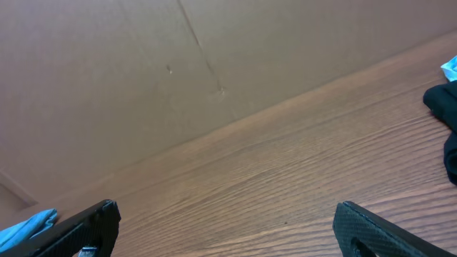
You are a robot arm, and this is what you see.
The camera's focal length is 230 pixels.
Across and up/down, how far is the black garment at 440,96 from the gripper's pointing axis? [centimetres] right by 29.5 centimetres; down by 2.1 centimetres
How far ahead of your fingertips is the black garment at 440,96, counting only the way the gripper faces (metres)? 0.239 metres
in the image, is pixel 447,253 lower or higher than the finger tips lower
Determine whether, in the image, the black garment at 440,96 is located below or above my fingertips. above
